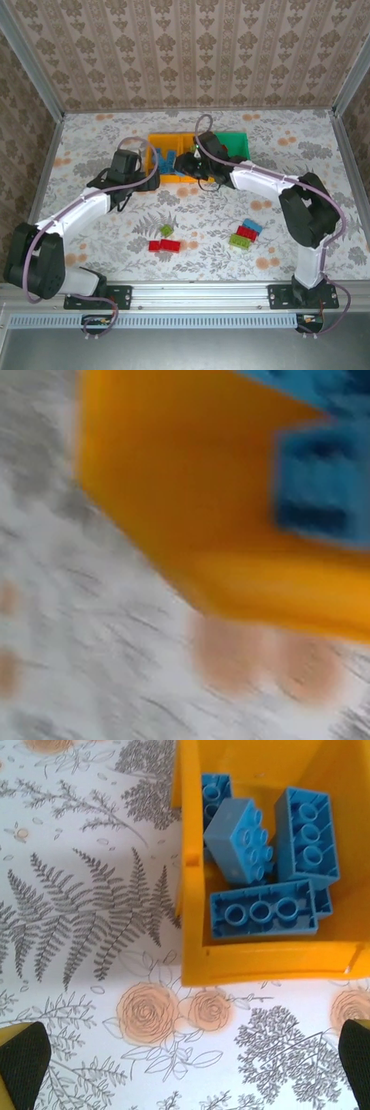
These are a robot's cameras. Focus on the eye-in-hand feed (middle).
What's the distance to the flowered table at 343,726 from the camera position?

23.2 centimetres

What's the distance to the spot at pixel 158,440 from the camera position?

21.5 centimetres

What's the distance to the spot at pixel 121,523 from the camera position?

21.6 centimetres

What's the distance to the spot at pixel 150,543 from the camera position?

22.1 centimetres

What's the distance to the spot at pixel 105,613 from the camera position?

34.0 centimetres

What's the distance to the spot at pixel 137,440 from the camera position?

21.2 centimetres

